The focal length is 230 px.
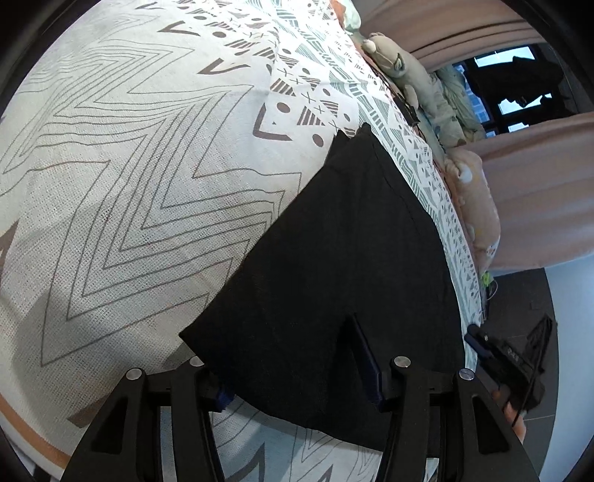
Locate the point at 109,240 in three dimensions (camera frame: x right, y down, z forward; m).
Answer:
(-0.072, -0.006, 0.065)

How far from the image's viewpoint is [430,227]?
320 mm

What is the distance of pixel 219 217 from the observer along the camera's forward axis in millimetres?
104

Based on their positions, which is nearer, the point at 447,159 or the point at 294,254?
the point at 294,254

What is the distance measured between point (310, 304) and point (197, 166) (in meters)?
0.090

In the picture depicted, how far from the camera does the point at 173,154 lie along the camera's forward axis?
0.089 metres

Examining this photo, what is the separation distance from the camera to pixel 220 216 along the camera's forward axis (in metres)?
0.104

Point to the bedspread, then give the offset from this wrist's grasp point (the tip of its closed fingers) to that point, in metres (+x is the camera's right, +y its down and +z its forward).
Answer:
(149, 185), offset (-0.064, -0.065, -0.051)

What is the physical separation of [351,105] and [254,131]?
247 millimetres

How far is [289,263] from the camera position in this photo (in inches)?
4.54

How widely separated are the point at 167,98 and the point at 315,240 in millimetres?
126

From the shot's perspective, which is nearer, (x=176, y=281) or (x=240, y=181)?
(x=176, y=281)

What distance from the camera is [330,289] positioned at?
130 mm

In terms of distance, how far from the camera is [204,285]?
0.311 feet

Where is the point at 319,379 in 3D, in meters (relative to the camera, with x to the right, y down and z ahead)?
(0.010, 0.061, 0.102)

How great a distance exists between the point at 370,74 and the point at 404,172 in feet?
1.041

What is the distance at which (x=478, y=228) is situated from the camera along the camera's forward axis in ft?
2.843

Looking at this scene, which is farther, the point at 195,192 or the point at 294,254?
the point at 294,254
